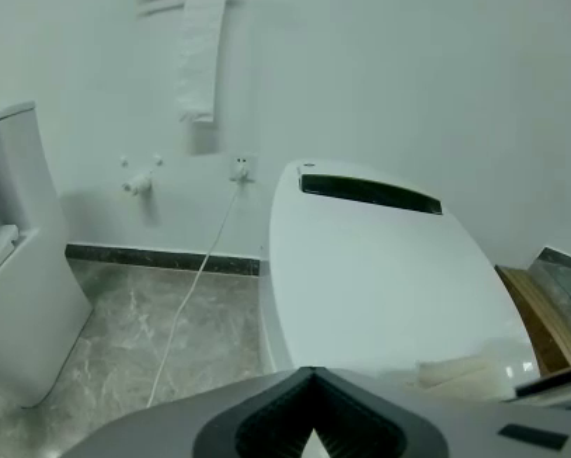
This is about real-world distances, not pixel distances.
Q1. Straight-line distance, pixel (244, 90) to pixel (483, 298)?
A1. 70.0 cm

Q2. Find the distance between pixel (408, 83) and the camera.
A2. 49.8 cm

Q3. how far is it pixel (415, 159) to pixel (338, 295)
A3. 61.6 cm

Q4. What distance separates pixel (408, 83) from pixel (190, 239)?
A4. 89.7 cm

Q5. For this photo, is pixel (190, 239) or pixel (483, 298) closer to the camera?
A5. pixel (483, 298)

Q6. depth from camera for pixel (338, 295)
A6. 20.2 cm

